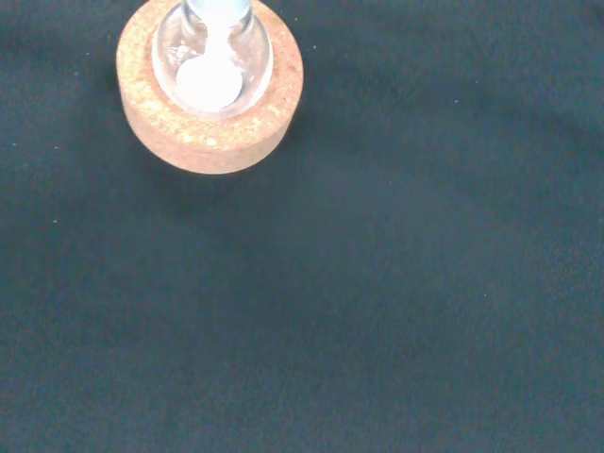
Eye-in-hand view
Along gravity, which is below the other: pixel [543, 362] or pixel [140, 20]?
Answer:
Pixel [543, 362].
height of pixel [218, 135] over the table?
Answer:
28 millimetres.
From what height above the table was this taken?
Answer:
248 millimetres.
